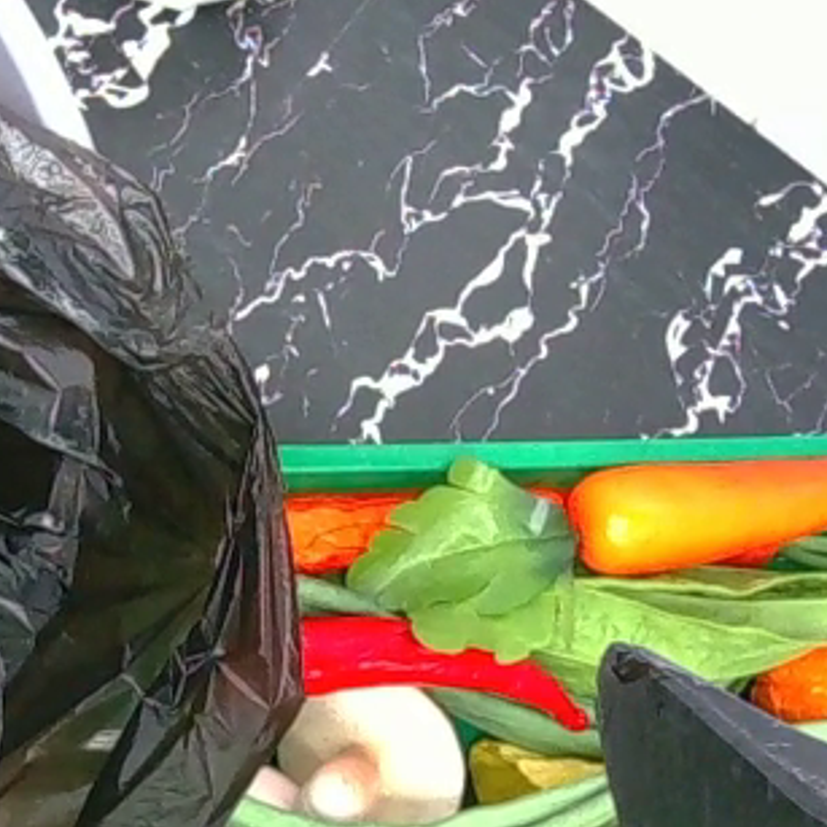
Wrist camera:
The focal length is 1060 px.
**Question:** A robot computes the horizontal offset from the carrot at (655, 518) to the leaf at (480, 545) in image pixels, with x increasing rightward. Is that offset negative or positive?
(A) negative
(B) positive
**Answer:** A

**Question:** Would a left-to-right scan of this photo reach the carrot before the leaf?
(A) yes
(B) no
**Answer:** B

